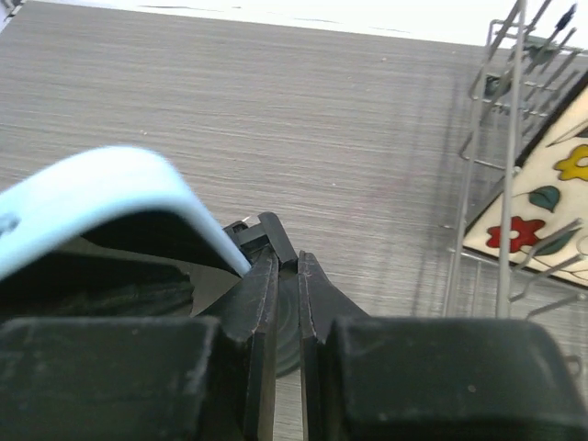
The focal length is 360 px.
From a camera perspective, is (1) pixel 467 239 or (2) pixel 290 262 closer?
(2) pixel 290 262

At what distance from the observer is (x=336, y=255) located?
0.367 metres

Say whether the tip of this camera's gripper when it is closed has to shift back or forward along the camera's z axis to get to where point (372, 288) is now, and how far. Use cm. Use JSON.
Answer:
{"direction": "forward", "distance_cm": 20.2}

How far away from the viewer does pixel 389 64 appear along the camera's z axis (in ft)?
1.603

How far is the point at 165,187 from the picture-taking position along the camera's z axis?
6.2 centimetres

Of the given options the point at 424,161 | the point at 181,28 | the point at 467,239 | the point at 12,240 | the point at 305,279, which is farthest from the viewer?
the point at 181,28

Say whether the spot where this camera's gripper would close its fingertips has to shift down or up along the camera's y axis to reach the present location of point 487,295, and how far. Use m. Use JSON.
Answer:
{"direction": "down", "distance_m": 0.055}

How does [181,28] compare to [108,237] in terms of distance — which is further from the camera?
[181,28]

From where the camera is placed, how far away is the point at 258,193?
1.317 feet

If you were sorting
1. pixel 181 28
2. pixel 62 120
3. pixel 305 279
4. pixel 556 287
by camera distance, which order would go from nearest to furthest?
pixel 305 279, pixel 556 287, pixel 62 120, pixel 181 28

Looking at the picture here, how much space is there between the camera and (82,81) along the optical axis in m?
0.484

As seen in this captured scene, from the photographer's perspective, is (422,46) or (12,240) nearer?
(12,240)

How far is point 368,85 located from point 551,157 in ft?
0.953

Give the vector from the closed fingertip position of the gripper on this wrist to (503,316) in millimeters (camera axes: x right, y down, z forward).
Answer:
(107, 30, 28)

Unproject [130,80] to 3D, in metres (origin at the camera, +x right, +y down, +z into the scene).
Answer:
(-0.224, -0.189, 0.483)

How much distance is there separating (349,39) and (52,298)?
54.0cm

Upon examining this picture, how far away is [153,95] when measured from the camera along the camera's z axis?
1.544ft

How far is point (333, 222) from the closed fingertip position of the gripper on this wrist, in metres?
0.239

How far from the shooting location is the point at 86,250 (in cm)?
6.7

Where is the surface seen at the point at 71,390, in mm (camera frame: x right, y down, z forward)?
(-19, 15, 30)

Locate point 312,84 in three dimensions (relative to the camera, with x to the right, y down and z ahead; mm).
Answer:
(23, -178, 474)

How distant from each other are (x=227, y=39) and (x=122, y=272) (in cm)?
52.1

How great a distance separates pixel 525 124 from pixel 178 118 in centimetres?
42.7

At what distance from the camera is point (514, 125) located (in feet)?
0.765

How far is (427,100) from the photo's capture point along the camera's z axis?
459 mm

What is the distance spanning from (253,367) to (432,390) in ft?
0.136
